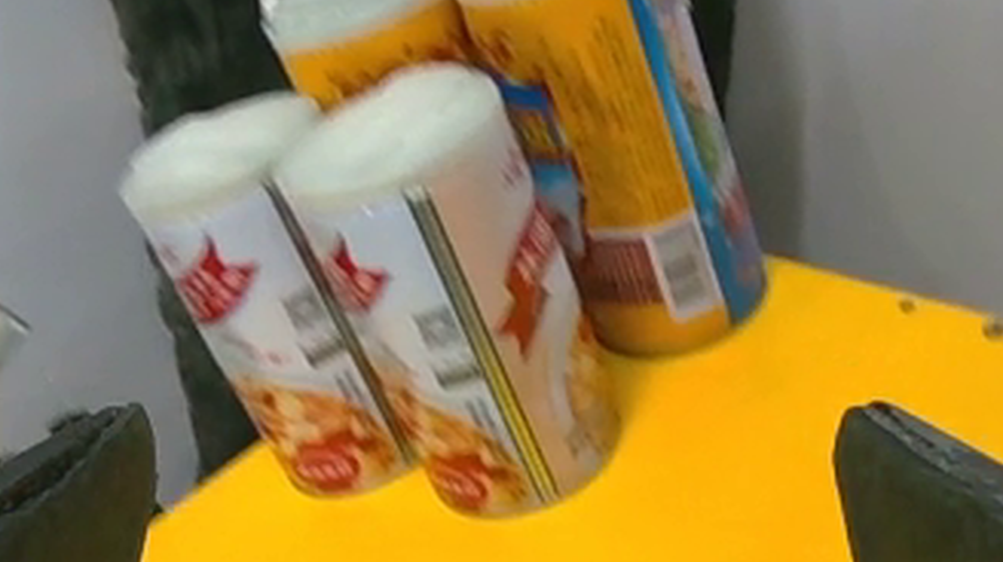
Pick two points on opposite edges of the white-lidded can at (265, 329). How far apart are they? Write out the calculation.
True size: about 12.7 cm
Edge pixels: (209, 115), (308, 490)
Size in pixels = sqrt((308 - 209)^2 + (490 - 115)^2) = 388 px
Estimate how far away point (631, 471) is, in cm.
36.2
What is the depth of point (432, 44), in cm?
37.2
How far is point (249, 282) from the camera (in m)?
0.356
